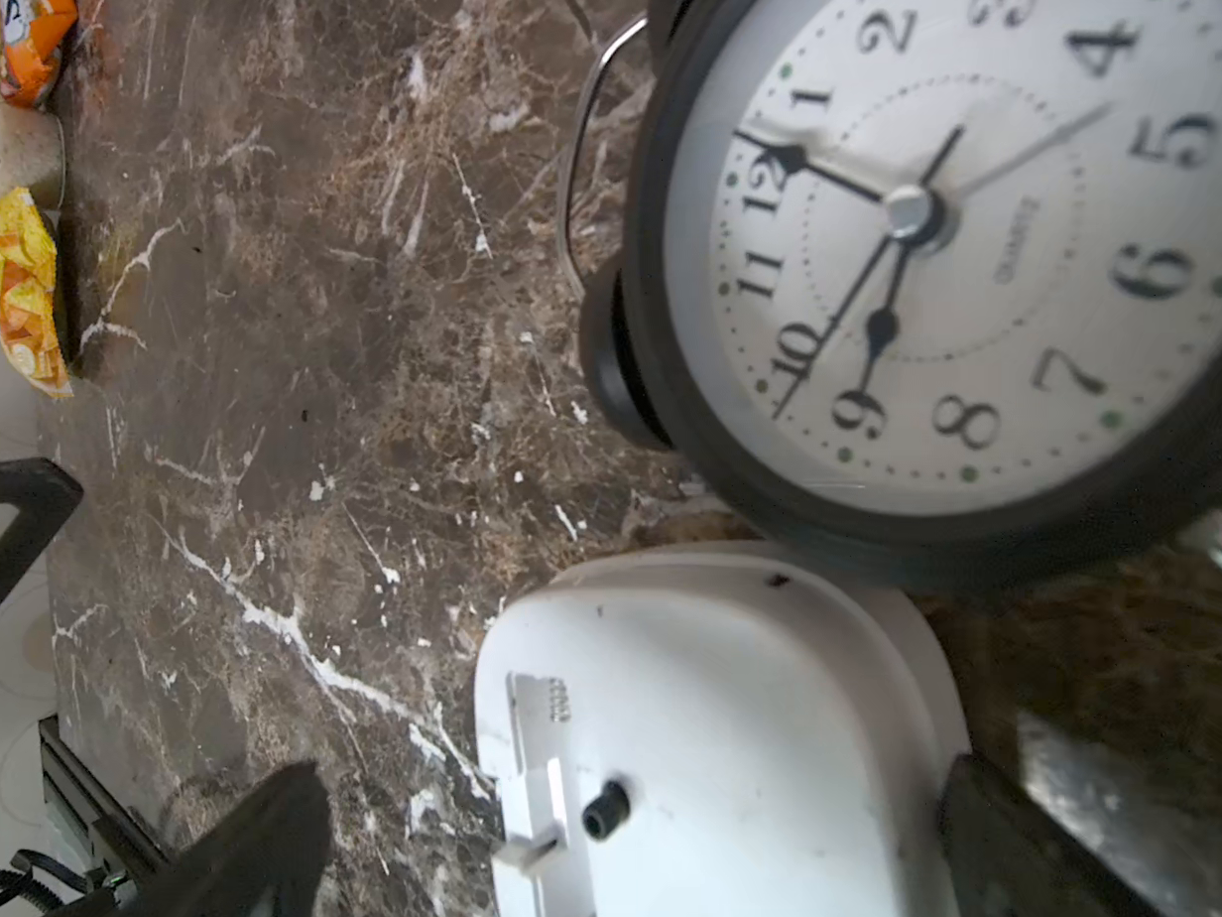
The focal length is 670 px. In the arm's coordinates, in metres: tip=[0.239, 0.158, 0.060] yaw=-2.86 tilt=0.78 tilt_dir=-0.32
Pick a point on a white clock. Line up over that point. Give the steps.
White clock: pixel (723, 754)
Where the gripper would land: (688, 756)
Offset right in the image ≈ 0.006 m
Offset up in the image ≈ 0.002 m
Image right, in the arm's axes = (cos(yaw), sin(yaw)) = (cos(-2.86), sin(-2.86)) = (-0.961, -0.278)
Image up, in the arm's axes = (-sin(yaw), cos(yaw)) = (0.278, -0.961)
Move = offset right · image right + offset up · image up = 0.006 · (-0.961, -0.278) + 0.002 · (0.278, -0.961) = (-0.005, -0.004) m
New position = tip + move = (0.239, 0.158) + (-0.005, -0.004) = (0.234, 0.154) m
Length of the move = √((-0.005)² + (-0.004)²) = 0.006 m
Lined up to begin with (within 0.02 m)? 0.006 < 0.02, so yes
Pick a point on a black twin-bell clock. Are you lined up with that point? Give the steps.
Black twin-bell clock: pixel (1012, 208)
Where the gripper would land: (688, 756)
Offset right in the image ≈ 0.042 m
Offset up in the image ≈ 0.074 m
Image right, in the arm's axes = (cos(yaw), sin(yaw)) = (cos(-2.86), sin(-2.86)) = (-0.961, -0.278)
Image up, in the arm's axes = (-sin(yaw), cos(yaw)) = (0.278, -0.961)
Move = offset right · image right + offset up · image up = 0.042 · (-0.961, -0.278) + 0.074 · (0.278, -0.961) = (-0.020, -0.083) m
New position = tip + move = (0.239, 0.158) + (-0.020, -0.083) = (0.219, 0.075) m
Length of the move = √((-0.020)² + (-0.083)²) = 0.085 m
Lined up (within 0.02 m)? 0.085 ≥ 0.02, so no
